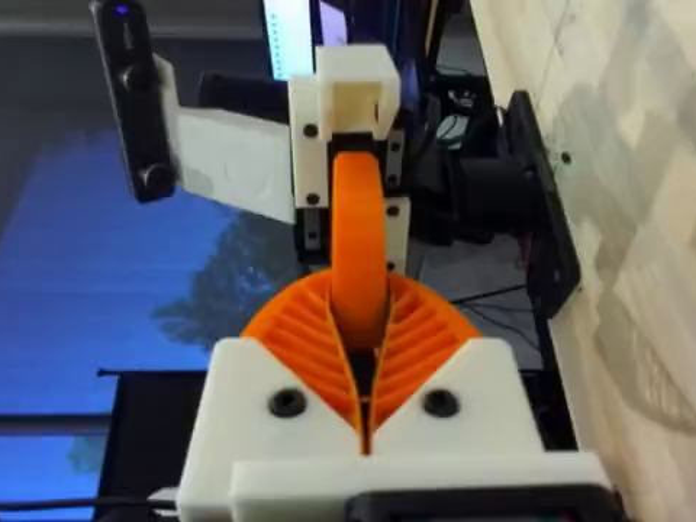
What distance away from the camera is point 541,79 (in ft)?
1.46

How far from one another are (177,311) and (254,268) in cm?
39.1

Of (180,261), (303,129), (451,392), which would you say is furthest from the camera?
(180,261)

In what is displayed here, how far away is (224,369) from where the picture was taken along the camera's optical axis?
0.15 m

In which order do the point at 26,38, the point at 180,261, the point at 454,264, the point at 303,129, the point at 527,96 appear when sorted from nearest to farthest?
the point at 303,129 → the point at 527,96 → the point at 454,264 → the point at 180,261 → the point at 26,38

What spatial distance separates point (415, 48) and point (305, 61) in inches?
48.24

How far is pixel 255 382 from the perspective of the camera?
0.485ft

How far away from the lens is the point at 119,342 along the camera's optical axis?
2.28 metres

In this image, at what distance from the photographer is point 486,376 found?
0.483 feet

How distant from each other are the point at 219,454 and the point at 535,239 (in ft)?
1.16

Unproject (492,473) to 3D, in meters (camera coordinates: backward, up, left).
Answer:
(-0.109, -0.043, -0.029)

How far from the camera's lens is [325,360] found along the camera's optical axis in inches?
6.39

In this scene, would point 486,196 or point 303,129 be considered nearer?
point 303,129

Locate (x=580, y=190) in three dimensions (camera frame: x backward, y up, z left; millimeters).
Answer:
(-372, 50, -164)

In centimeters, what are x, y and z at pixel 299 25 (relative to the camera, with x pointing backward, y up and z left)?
(-189.6, 85.0, 17.5)

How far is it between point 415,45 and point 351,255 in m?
0.82

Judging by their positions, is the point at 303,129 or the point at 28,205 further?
the point at 28,205

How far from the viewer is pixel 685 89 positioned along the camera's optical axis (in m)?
0.26

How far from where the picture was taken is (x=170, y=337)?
230.1 cm

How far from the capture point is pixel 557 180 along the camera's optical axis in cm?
41.1

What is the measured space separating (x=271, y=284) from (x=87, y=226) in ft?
3.23

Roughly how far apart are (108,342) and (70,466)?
499 millimetres

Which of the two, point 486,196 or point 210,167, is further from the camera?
point 486,196
